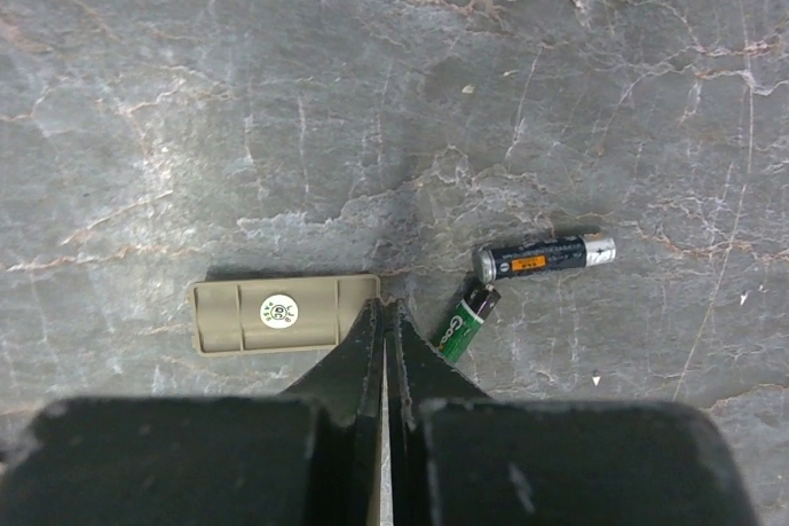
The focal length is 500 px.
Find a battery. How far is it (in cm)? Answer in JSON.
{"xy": [588, 250], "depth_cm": 14.9}
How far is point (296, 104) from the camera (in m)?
0.138
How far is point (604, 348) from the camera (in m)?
0.171
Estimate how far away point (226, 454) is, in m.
0.032
